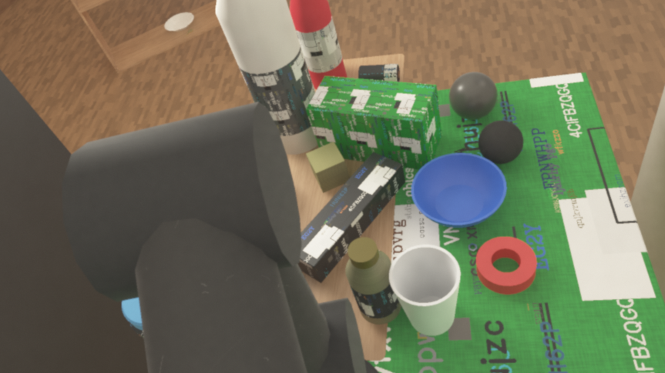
Input: For this image, determine the depth of the block at (328, 167).
Output: 74.3 cm.
Input: The ball at (501, 141) and the bottle at (371, 281): which is further from the camera?
Output: The ball.
Input: From the camera's viewpoint, is point (152, 81) closer in than the battery at (380, 72)? (yes/no)
Output: No.
